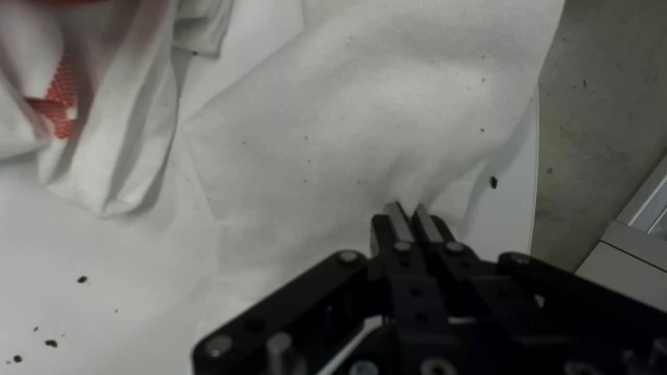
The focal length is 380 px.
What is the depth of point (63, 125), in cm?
14.8
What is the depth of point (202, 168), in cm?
17.2
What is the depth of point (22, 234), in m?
0.173
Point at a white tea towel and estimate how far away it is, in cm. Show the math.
Position in the image: (376, 111)
Edges: (199, 172), (546, 51)
Size in the image = √((546 − 199)² + (172 − 51)²) = 367 px
Real size ≈ 16.3 cm
Depth = focal length × real size / size in the image = 380 × 16.3 / 367 = 16.9 cm
